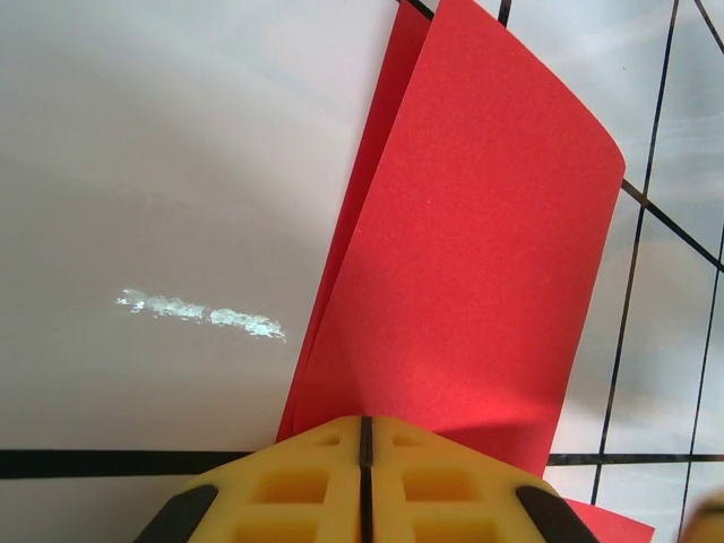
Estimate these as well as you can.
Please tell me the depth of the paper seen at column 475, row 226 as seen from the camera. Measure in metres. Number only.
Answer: 0.11
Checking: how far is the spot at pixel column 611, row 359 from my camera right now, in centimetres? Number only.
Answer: 16
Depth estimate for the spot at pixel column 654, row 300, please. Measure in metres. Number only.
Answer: 0.19
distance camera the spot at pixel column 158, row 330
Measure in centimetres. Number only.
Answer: 7
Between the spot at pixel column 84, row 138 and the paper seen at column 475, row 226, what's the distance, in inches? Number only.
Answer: 3
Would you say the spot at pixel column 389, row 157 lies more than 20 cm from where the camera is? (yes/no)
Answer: no
